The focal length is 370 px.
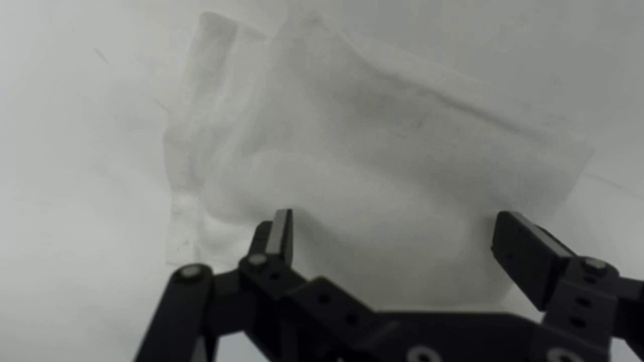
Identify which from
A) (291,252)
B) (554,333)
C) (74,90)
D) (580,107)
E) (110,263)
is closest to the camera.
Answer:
(554,333)

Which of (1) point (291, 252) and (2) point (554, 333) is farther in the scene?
(1) point (291, 252)

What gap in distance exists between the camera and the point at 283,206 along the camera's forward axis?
194 millimetres

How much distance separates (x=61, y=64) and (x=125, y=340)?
6.97 inches

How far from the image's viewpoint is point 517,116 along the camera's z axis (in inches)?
6.65

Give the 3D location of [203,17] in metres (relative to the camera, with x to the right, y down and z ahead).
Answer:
(-0.058, -0.080, 0.178)

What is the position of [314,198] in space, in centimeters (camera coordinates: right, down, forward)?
(-0.5, 0.8, 19.0)

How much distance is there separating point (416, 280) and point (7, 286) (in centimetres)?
26.1

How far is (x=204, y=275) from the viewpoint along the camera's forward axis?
4.17 inches

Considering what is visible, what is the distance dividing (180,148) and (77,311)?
142 mm

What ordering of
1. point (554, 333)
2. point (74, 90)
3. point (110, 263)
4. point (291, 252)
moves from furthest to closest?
point (110, 263) → point (74, 90) → point (291, 252) → point (554, 333)

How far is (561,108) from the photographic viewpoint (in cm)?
17.1

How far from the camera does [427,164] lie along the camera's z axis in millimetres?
178

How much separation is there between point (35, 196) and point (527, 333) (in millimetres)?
257

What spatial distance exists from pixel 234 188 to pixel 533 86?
0.506 ft

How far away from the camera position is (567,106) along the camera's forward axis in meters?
0.170

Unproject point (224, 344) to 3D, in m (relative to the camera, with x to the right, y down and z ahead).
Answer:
(-0.064, 0.104, 0.237)

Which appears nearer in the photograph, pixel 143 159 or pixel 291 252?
pixel 291 252

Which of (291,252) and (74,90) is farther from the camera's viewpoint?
(74,90)

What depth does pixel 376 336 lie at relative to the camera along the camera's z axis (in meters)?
0.079

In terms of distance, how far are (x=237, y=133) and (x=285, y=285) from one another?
0.108 metres

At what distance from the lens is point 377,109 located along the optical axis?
0.575 ft

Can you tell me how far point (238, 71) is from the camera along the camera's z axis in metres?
0.184
